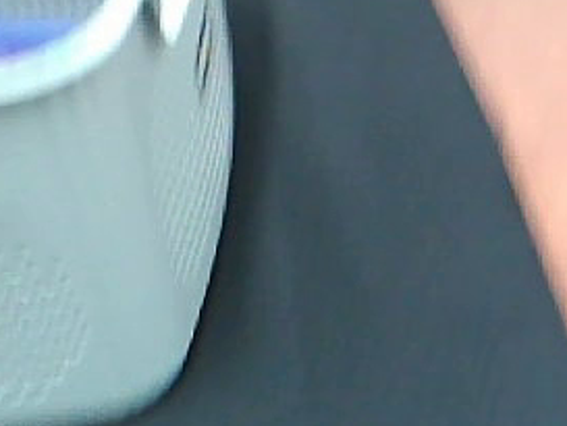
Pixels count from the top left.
What's the camera depth reading for the point at 202,250? Reply in plain English.
52.6 cm or so.
Find the real distance, not the image one, between the point at 202,250 and the point at 131,271. Reply in plain English.
About 9.0 cm.
Is the point at 212,269 nearer to the camera than the point at 131,271, or the other way round? Reply in plain English.
I'd say the point at 131,271.
